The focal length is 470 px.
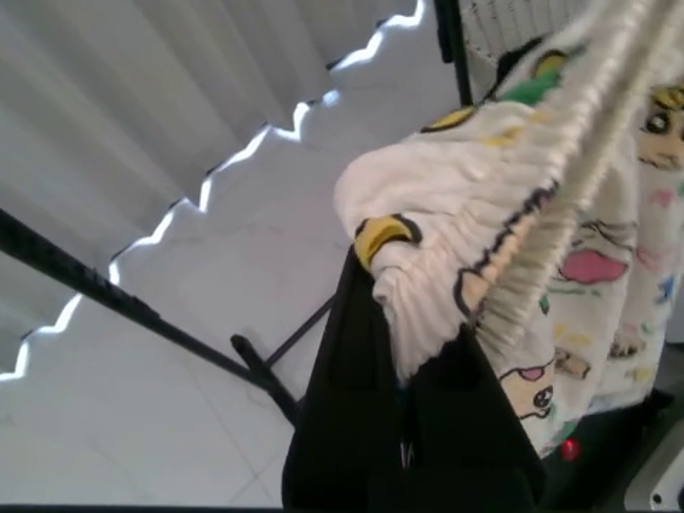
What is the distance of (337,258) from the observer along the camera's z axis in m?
1.257

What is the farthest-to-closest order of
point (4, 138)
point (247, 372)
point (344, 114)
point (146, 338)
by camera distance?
point (344, 114) → point (146, 338) → point (4, 138) → point (247, 372)

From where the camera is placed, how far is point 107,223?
1.439 metres

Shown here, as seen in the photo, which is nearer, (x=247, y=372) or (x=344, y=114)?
(x=247, y=372)

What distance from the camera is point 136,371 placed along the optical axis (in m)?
1.285

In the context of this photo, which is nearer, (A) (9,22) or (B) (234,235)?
(A) (9,22)

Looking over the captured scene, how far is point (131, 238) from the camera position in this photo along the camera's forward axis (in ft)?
5.007

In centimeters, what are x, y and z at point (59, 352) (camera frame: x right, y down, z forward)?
(-86.6, 29.5, 141.2)

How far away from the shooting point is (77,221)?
1379mm

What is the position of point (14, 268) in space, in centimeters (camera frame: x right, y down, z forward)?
(-92.6, 3.4, 130.7)

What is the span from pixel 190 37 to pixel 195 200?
1.624 ft

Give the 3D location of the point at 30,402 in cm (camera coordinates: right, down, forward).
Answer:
(-91.3, 42.9, 135.0)

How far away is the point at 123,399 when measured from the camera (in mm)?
1253

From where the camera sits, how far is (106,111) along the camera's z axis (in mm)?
1221

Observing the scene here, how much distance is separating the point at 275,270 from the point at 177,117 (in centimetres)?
55.4

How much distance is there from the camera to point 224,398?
3.790 feet

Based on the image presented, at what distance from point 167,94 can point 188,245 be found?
0.452 m

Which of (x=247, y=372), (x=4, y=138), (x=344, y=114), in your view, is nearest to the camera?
(x=247, y=372)

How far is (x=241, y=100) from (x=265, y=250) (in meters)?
0.515

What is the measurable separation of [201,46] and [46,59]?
39.3 centimetres

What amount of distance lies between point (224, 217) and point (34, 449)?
2.737 ft

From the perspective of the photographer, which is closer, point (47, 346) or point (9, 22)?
point (9, 22)

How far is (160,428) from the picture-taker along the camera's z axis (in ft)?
3.847
